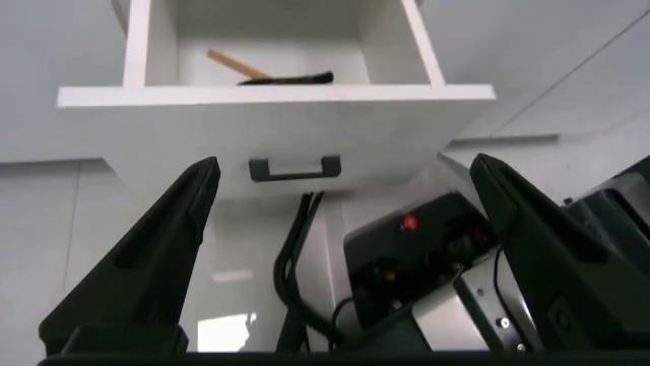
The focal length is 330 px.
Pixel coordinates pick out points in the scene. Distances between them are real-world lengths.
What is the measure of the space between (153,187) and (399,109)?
24.8 cm

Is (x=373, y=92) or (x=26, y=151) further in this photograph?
(x=26, y=151)

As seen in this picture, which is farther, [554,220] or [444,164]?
[444,164]

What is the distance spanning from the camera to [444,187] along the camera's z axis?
0.620 m

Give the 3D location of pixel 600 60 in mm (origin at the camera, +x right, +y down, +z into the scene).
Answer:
(506, -233, 593)

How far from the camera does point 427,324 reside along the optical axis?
280mm

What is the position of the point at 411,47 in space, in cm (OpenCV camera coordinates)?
(10.3, -16.2, 37.9)

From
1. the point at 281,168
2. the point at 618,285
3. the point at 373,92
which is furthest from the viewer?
the point at 281,168

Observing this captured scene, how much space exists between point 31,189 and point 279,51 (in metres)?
0.603

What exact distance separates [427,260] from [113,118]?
1.695 ft

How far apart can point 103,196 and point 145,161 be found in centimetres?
52.9

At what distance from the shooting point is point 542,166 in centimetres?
94.5

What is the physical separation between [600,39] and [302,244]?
23.48 inches

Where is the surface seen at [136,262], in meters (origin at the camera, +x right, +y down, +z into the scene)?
(-0.046, 0.018, 0.082)

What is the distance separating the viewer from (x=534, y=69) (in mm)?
576

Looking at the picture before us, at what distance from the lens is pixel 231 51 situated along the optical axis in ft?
1.523

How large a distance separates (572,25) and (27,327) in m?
1.058

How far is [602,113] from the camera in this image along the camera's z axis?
80.2 centimetres

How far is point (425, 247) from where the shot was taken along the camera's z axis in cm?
58.4

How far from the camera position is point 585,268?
3.04 inches

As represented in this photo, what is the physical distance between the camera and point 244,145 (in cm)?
28.4

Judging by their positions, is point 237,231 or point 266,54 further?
point 237,231

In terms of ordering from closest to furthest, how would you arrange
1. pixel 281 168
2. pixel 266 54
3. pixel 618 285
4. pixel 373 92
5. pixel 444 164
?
pixel 618 285
pixel 373 92
pixel 281 168
pixel 266 54
pixel 444 164
